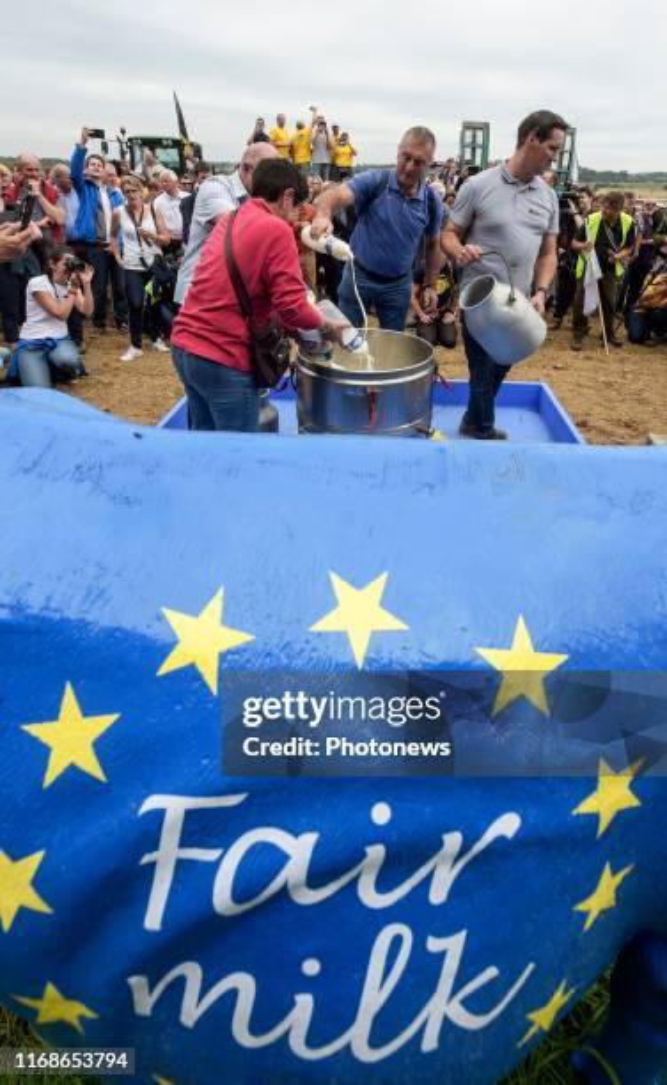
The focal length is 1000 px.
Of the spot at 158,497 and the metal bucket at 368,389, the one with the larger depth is the metal bucket at 368,389.
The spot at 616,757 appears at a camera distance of 7.3 feet.
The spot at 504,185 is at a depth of 17.7 feet.
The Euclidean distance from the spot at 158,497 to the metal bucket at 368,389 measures 8.4 feet.
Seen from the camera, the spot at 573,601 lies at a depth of 7.2 feet.
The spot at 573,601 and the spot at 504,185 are 12.5 feet apart.
